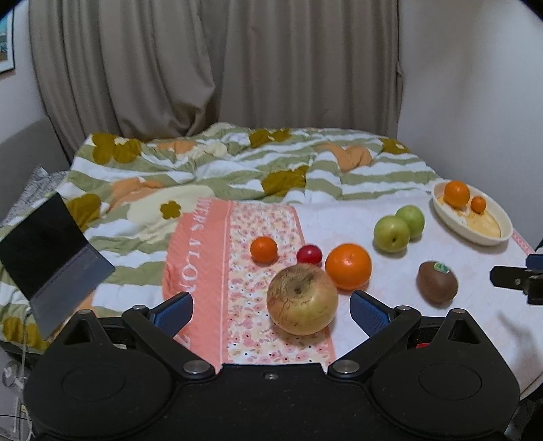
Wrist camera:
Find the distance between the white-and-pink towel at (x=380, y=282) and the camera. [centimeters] 30.6
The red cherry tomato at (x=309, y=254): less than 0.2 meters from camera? No.
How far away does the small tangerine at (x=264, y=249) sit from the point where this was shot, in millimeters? 326
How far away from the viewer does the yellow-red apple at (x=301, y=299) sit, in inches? 8.9
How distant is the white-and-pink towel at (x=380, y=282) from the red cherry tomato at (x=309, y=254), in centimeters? 10.2
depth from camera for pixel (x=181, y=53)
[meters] 0.963
